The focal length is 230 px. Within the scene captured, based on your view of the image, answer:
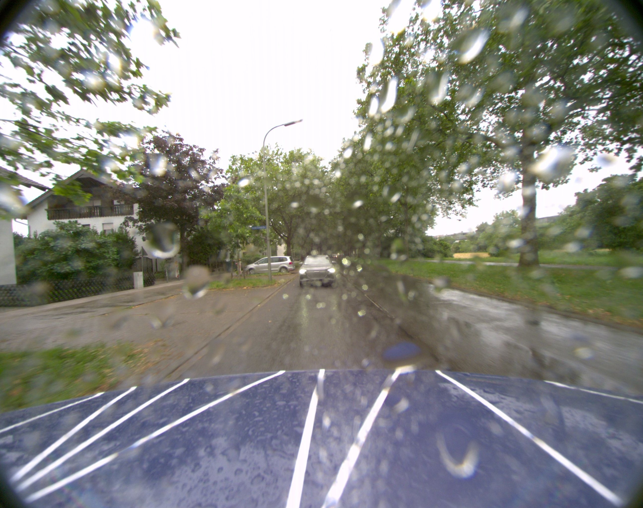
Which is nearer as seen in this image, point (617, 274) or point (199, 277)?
point (617, 274)

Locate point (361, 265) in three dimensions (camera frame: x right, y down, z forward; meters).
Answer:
(5.45, 1.27, 32.04)

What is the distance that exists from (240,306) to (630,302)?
1062cm

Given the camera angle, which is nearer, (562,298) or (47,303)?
(562,298)

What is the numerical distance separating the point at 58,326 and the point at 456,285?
13630mm

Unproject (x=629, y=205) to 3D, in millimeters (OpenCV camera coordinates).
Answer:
(26777, -4415, 19679)

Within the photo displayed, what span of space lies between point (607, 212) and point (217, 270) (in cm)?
3762

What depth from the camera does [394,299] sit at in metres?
8.28

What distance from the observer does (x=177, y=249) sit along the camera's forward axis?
17.0 m

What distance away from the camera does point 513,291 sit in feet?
25.3

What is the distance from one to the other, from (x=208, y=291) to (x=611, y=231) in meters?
33.0

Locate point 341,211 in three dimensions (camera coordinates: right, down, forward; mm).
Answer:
(3141, -7368, 37026)

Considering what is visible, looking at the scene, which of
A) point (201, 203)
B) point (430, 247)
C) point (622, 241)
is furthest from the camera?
point (430, 247)

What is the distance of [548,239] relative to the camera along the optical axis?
39.1m

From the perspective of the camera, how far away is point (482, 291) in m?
8.34

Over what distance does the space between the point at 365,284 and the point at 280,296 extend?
16.6 ft

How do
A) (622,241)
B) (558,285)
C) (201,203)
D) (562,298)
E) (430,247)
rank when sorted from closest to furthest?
(562,298)
(558,285)
(201,203)
(622,241)
(430,247)

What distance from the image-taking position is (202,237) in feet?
71.7

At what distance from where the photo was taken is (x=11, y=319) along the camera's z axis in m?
7.29

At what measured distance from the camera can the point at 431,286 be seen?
36.4 feet

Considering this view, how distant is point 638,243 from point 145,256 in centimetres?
4364

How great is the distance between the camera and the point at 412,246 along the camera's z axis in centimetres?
4879

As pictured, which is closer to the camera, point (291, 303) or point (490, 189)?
point (291, 303)
